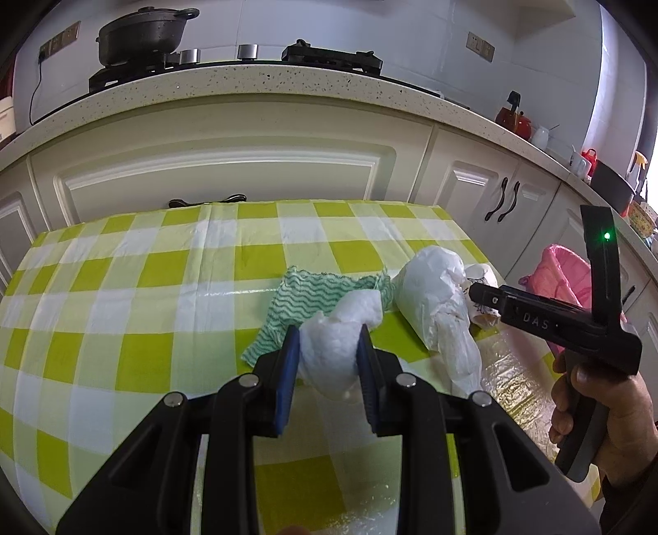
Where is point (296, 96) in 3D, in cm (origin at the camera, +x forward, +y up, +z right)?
(27.8, 23.2, -4.1)

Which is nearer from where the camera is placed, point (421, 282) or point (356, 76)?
point (421, 282)

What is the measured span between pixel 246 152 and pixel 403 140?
0.824ft

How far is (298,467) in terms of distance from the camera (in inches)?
5.27

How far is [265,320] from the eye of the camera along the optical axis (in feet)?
0.71

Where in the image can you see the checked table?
(156,296)

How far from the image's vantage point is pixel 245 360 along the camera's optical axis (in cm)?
18.0

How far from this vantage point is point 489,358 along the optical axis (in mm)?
218

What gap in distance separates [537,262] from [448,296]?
0.80 meters

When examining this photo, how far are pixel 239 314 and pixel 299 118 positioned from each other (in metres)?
0.27

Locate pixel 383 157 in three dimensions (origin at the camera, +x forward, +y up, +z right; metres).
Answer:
(0.389, 0.190, 0.093)

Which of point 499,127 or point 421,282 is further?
point 499,127

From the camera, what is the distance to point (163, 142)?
27.0 cm

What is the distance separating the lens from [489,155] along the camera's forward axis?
418mm

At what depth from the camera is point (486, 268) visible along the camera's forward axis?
0.786 feet

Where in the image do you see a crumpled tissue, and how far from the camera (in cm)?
[335, 342], 10.9 cm

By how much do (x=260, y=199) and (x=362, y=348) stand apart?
34.3 cm

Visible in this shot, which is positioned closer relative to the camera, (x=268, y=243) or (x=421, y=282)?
(x=421, y=282)

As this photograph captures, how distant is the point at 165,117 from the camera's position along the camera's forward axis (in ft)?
0.80
